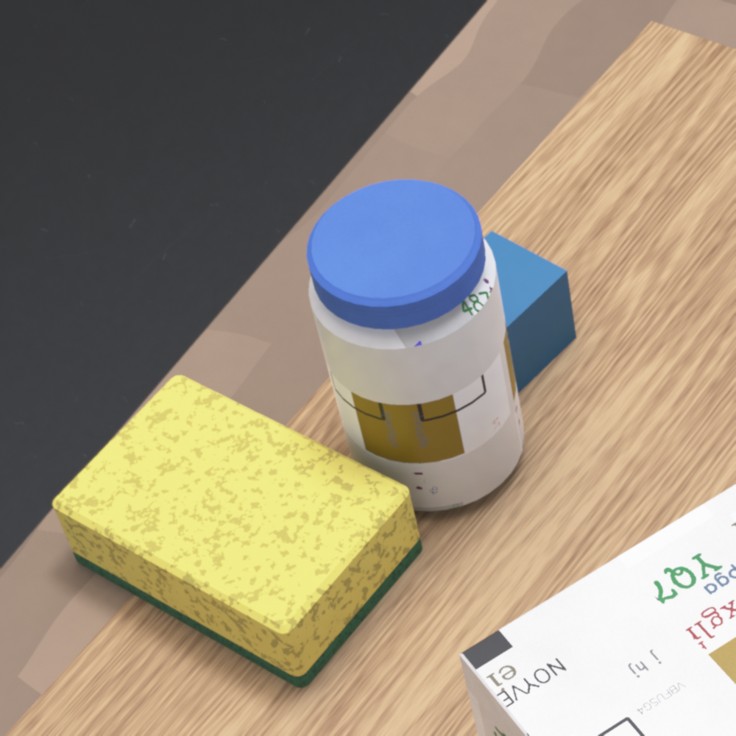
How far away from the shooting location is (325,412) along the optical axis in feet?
2.822

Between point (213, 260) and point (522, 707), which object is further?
point (213, 260)

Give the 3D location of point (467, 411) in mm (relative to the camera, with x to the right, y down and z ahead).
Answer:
(34, 15, 779)

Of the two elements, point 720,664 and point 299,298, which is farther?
point 299,298

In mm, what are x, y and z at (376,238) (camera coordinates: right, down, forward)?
(3, -43, 756)

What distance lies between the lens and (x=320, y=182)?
2.140 metres

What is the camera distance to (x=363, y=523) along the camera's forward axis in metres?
0.776

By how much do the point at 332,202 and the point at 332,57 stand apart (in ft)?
4.405

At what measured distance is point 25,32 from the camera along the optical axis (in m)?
2.364

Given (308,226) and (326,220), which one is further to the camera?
(308,226)

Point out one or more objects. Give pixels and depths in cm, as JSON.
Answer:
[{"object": "sponge", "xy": [241, 528], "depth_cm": 78.3}]

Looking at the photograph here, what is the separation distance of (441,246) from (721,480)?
14.3cm

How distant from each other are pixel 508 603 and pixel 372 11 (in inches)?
61.86

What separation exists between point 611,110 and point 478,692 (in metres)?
0.317

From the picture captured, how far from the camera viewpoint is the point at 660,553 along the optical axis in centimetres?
72.7

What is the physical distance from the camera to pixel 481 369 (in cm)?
77.1

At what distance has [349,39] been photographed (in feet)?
7.452

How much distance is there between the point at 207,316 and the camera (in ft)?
6.714
